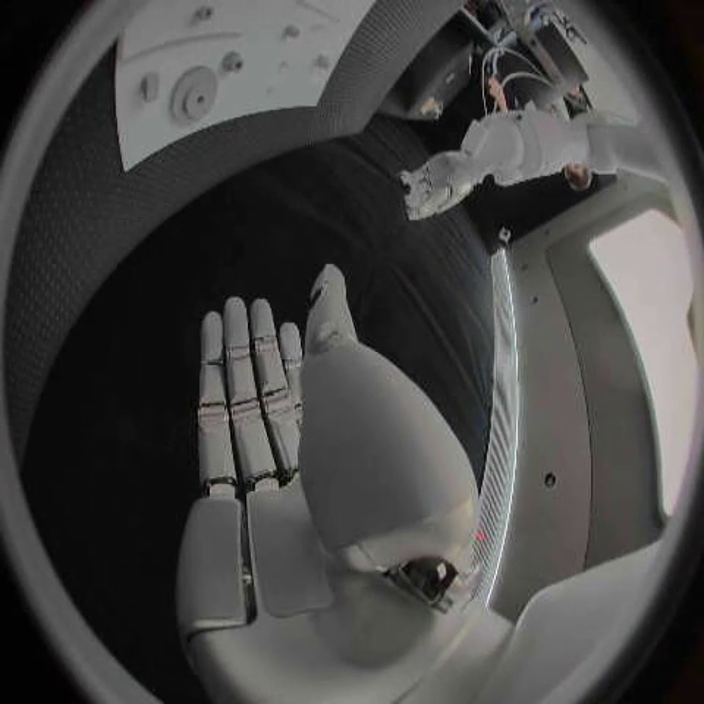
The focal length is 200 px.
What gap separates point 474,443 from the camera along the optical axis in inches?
35.86

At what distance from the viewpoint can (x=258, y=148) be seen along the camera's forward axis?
0.285 metres

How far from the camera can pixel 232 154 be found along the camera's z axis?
9.42 inches
